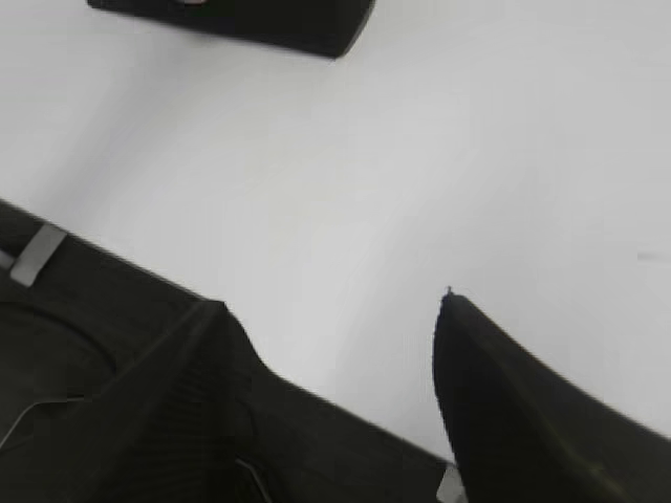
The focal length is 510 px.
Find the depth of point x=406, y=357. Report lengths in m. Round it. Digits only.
0.33
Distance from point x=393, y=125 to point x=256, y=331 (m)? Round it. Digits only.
0.19
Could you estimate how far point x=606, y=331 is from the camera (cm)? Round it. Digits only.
33
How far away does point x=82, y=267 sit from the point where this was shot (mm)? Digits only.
1264
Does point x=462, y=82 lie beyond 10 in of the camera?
yes
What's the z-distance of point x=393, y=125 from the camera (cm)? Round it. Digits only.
41
